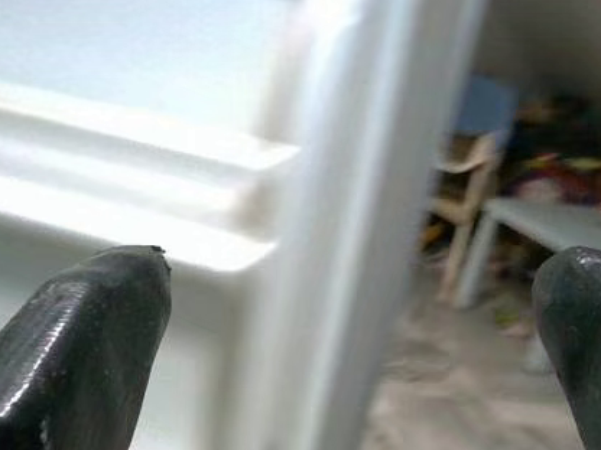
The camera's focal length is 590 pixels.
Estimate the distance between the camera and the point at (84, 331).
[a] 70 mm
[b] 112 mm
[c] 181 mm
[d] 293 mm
a
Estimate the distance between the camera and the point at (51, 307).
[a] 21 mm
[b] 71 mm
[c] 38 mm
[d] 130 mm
b
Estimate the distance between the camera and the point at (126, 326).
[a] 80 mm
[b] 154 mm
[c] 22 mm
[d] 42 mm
a
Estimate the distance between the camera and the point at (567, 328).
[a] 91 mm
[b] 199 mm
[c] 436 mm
a
